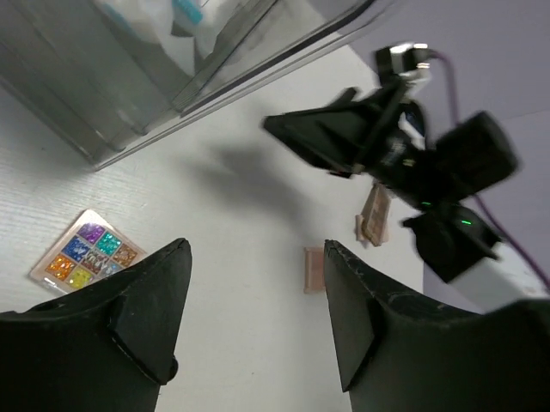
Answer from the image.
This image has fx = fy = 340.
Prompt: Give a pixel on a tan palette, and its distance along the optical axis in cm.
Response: (314, 269), 51.3 cm

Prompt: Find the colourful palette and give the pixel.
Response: (86, 262)

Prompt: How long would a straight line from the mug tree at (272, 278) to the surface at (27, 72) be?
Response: I'd need a view that shows the mug tree, and this one doesn't.

